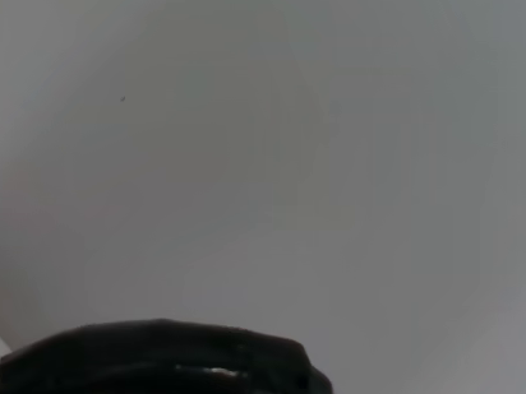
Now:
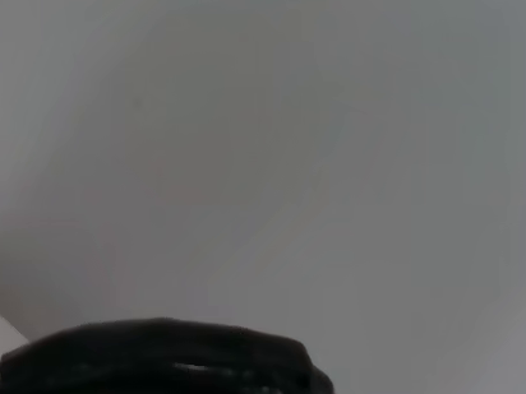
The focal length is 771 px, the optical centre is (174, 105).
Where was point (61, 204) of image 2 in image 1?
[35, 190]
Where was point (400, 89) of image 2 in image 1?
[383, 113]
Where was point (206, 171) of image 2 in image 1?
[184, 172]
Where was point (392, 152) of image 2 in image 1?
[369, 172]
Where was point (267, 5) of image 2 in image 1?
[263, 16]
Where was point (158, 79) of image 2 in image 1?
[147, 76]
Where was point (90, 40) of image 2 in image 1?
[82, 29]
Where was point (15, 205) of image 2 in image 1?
out of view
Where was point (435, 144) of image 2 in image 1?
[412, 170]
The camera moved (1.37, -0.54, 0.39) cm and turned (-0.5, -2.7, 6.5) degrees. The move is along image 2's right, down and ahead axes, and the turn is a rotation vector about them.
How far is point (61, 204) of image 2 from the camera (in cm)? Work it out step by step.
Match in image 1: (35, 190)
Lens distortion: small
With the camera's turn undone = (35, 190) rotated by (0.5, 2.7, -6.5) degrees = (82, 196)
Shift in x = 82 − 61 = 21 px
Pixels from centre = 82 − 174 = -92 px
Depth = (focal length × move right − pixels from centre × move ahead) ÷ shift = (771 × 1.37 − (-92) × 0.39) ÷ 21 = (1056.27 − (-35.88)) ÷ 21 = 1092.15 ÷ 21 = 52.0 cm
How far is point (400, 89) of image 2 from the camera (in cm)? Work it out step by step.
Match in image 1: (383, 113)
Lens distortion: small
With the camera's turn undone = (383, 113) rotated by (0.5, 2.7, -6.5) degrees = (422, 80)
Shift in x = 422 − 400 = 22 px
Pixels from centre = 422 − 174 = 248 px
Depth = (focal length × move right − pixels from centre × move ahead) ÷ shift = (771 × 1.37 − 248 × 0.39) ÷ 22 = (1056.27 − 96.72) ÷ 22 = 959.55 ÷ 22 = 43.6 cm
